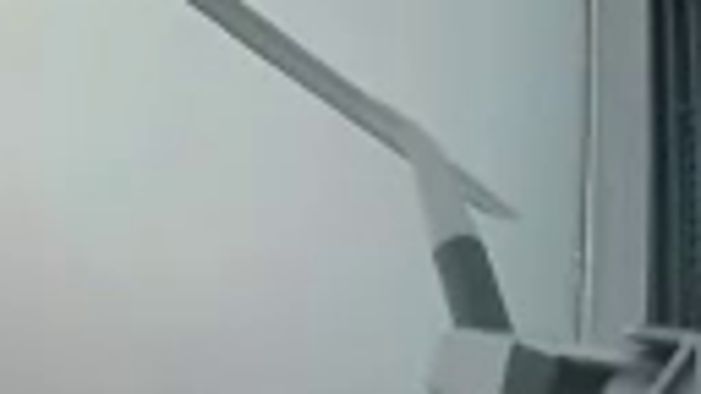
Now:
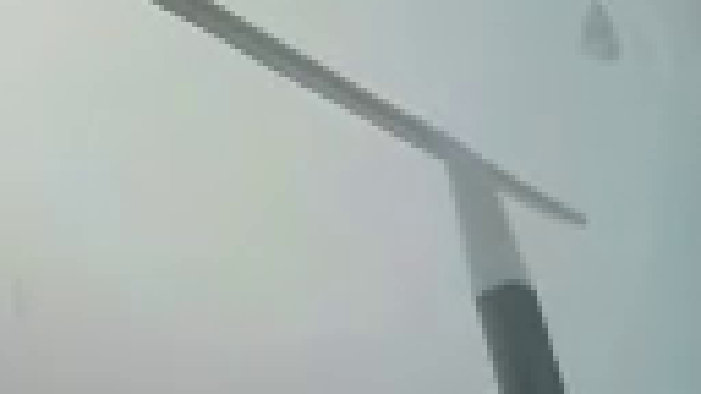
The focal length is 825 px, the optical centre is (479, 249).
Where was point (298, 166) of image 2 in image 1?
out of view
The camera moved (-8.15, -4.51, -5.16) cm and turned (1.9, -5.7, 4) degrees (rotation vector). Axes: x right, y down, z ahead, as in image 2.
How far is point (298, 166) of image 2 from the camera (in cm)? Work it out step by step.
Same point in image 1: out of view, so can't triangulate
Depth ≈ 31.2 cm
